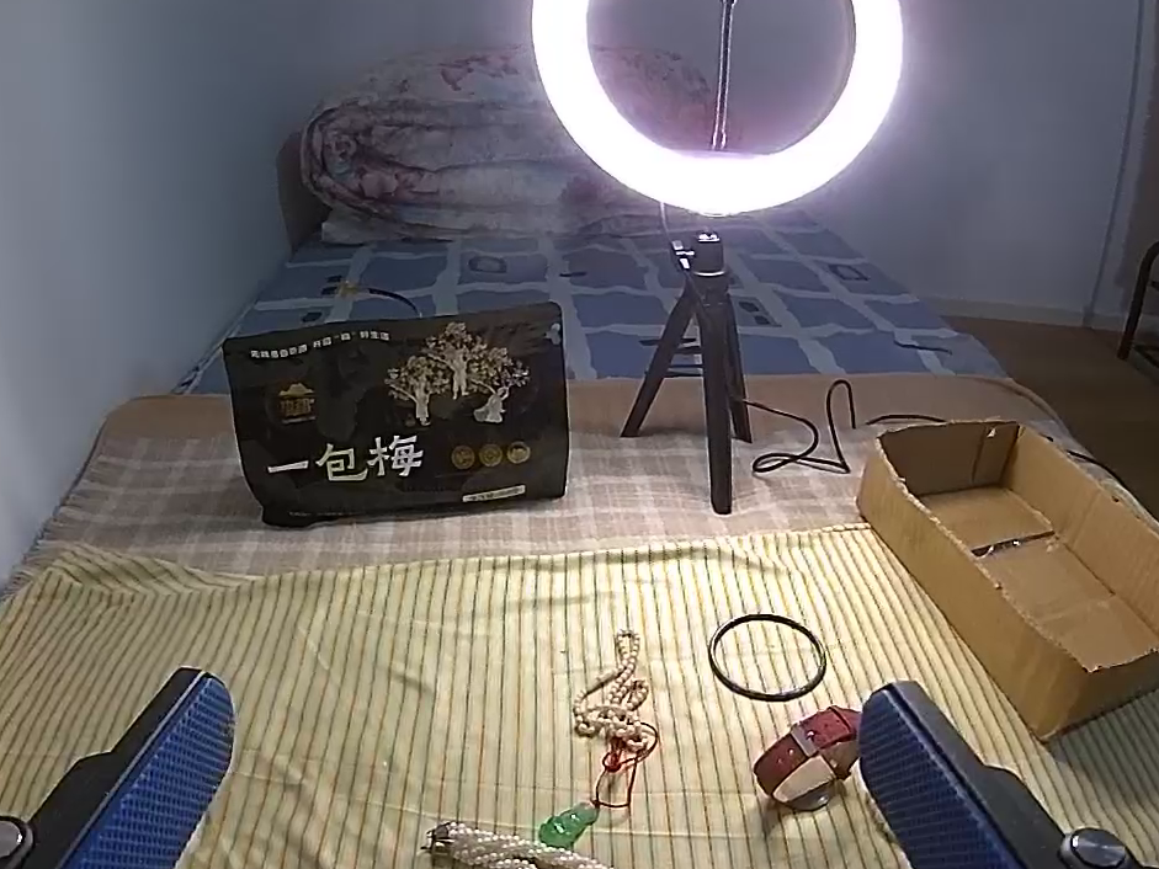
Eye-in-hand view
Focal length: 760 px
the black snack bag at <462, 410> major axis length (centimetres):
23.5
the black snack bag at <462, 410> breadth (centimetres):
14.1
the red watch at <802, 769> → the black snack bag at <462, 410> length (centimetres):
32.7
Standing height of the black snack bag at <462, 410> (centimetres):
12.9
